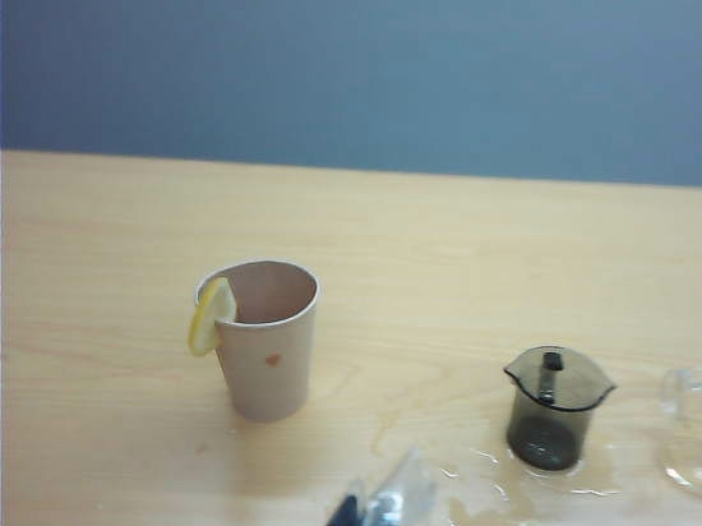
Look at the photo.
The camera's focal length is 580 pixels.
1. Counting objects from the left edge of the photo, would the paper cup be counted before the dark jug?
yes
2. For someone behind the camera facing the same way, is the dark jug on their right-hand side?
yes
